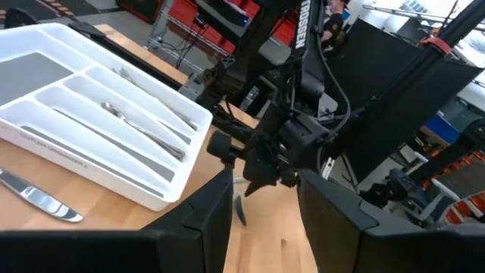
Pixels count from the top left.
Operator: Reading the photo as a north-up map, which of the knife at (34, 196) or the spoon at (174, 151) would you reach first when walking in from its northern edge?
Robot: The spoon
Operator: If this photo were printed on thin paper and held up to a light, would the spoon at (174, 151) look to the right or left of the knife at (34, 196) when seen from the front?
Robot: Right
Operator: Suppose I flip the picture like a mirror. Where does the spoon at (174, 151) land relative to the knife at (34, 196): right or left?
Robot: Left
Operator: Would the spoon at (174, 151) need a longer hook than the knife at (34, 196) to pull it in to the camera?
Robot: Yes
